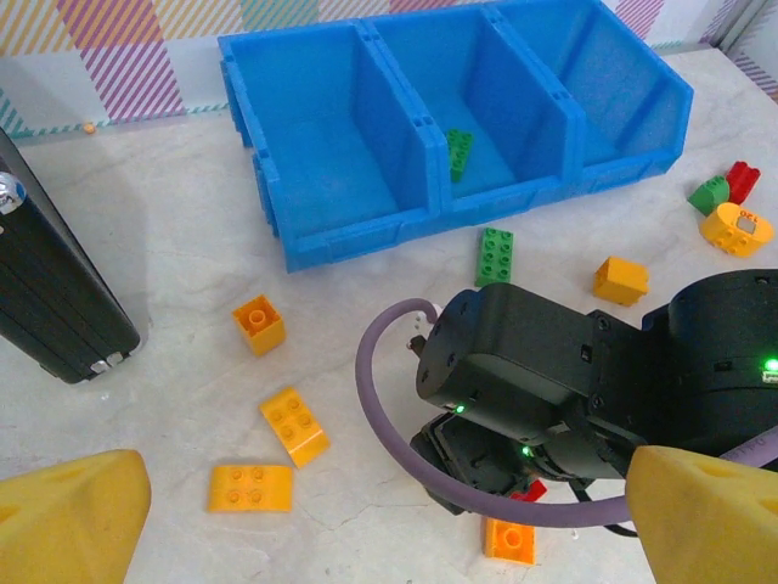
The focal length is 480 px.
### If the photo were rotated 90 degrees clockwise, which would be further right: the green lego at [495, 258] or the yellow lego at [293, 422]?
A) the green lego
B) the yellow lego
A)

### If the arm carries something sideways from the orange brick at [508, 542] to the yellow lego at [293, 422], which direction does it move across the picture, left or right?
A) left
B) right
A)

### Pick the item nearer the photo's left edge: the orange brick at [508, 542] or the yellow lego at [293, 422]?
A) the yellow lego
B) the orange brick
A)

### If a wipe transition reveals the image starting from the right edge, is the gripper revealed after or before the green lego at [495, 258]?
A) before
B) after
B)

